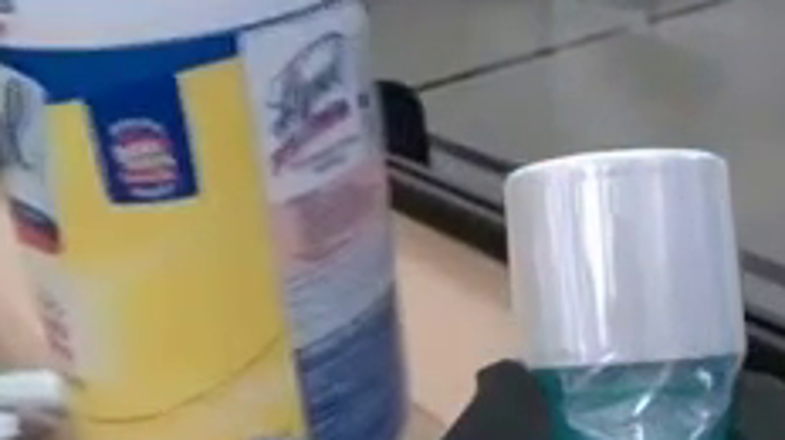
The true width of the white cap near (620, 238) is 2.1 cm.
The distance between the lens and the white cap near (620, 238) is 10.0 cm.
